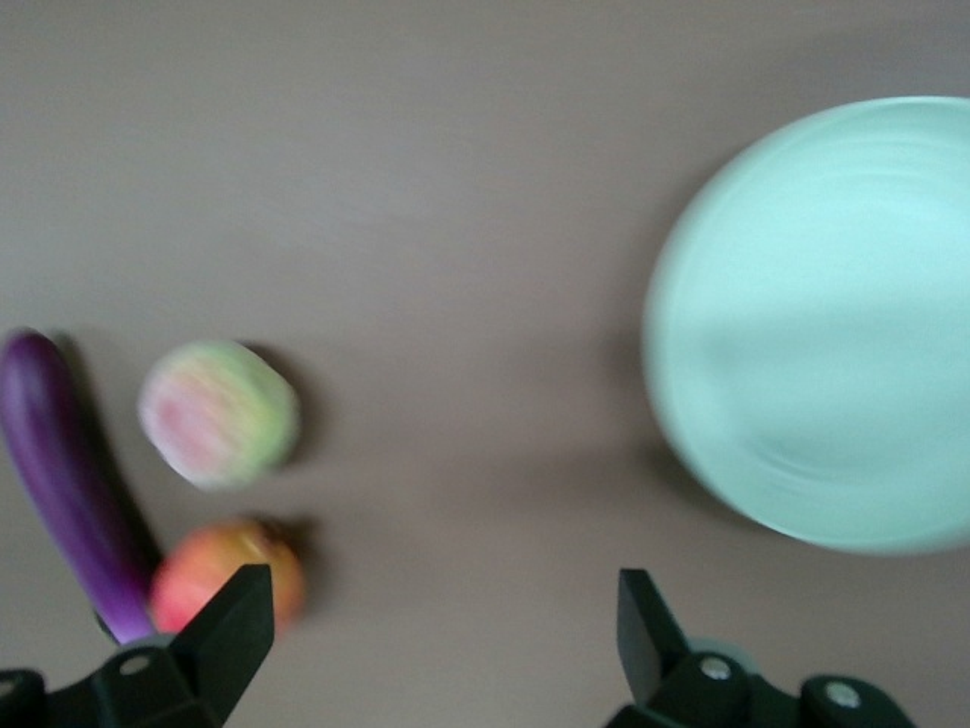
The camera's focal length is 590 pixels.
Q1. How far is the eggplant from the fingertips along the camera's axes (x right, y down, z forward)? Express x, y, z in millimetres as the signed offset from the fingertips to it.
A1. [-239, 13, 182]

